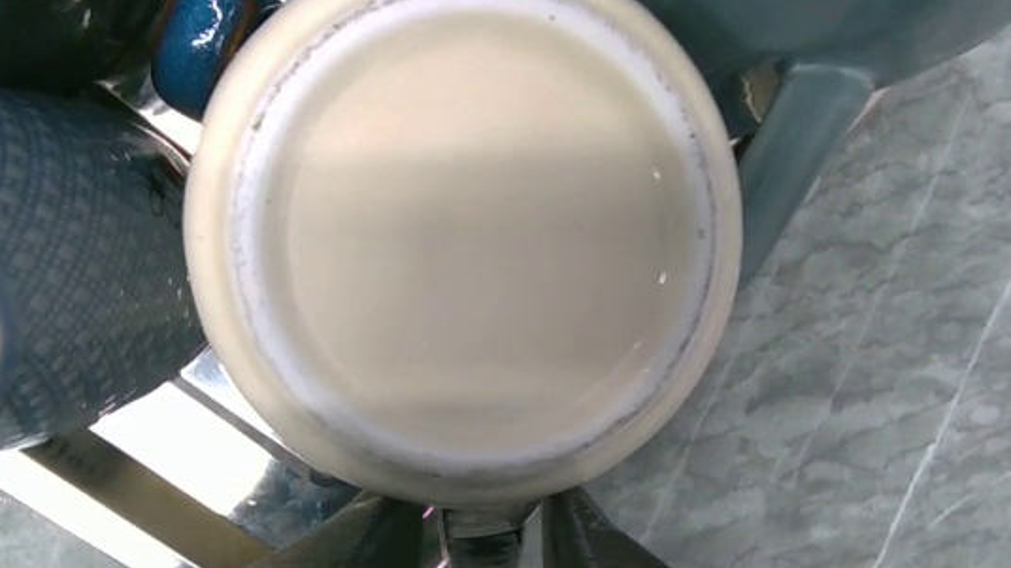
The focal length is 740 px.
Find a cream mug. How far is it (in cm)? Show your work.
Position in the image: (461, 225)
Endpoints: (278, 14), (651, 434)
Size in pixels = √((651 − 278)² + (434 − 14)²) = 562 px
Physical size ≈ 7.8 cm
Distance from the camera = focal length × physical size ÷ size in pixels = 740 × 7.8 ÷ 562 = 10.3 cm
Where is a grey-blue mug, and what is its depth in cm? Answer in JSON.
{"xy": [49, 293], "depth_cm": 10.1}
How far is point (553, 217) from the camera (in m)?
0.10
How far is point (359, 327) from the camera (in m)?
0.10
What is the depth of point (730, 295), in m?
0.11
